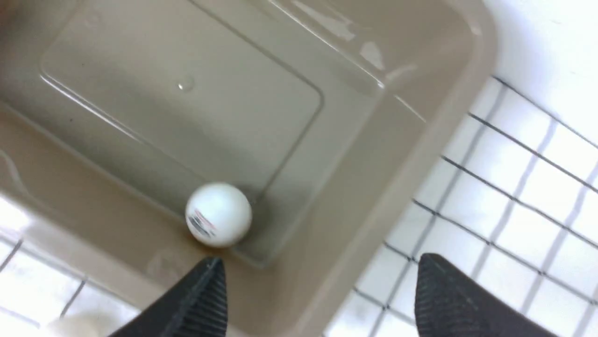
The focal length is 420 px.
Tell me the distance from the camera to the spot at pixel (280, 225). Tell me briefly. Close to 300mm.
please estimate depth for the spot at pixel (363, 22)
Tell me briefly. That's 285mm.
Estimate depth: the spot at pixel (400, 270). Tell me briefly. 310mm or so.
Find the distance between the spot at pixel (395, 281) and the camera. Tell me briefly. Somewhere near 309mm.
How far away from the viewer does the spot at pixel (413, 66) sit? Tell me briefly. The spot at pixel (413, 66) sits about 287mm away.
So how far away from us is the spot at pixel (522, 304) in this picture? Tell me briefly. Depth: 321mm.
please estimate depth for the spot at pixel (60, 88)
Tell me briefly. Depth: 283mm.
